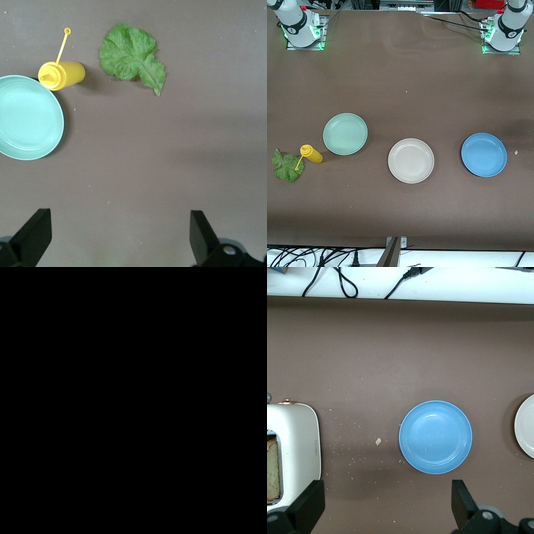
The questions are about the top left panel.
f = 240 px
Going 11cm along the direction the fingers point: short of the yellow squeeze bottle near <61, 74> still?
Yes.
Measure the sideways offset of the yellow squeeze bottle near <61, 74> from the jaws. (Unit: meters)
Looks like 0.115m left.
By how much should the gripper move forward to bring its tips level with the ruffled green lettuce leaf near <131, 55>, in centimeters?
37.0cm ahead.
